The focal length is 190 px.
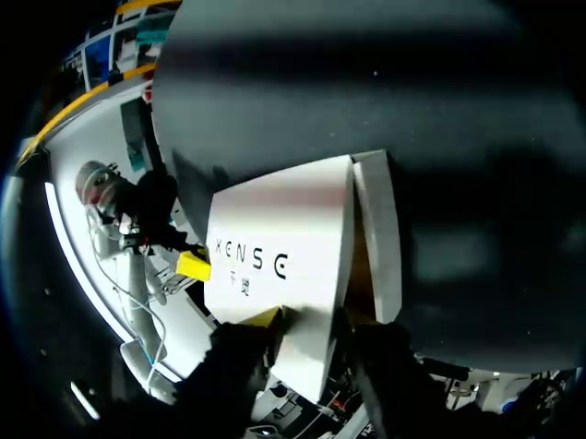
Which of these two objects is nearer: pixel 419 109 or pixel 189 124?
pixel 419 109

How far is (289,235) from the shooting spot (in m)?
0.126

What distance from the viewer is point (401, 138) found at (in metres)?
0.096

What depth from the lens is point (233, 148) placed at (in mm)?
226

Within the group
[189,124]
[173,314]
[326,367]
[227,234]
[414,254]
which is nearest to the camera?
[326,367]

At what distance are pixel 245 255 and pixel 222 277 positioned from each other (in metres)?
0.064

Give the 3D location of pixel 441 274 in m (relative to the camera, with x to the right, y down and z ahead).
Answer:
(0.111, 0.039, 0.110)

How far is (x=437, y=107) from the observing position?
7.0 centimetres

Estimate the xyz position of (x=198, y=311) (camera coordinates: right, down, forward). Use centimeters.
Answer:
(-165.9, 153.6, 278.3)

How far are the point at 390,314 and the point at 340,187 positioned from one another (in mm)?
104

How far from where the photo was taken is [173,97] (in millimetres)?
304

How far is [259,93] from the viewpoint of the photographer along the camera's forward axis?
154mm

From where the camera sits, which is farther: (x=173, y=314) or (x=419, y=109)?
(x=173, y=314)

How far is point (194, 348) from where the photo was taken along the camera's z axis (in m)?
2.576

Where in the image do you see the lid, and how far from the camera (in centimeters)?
(275, 248), 13.5 centimeters

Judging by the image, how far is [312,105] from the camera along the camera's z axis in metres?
0.127

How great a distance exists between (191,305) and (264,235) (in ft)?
11.253

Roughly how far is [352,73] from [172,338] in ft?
12.304
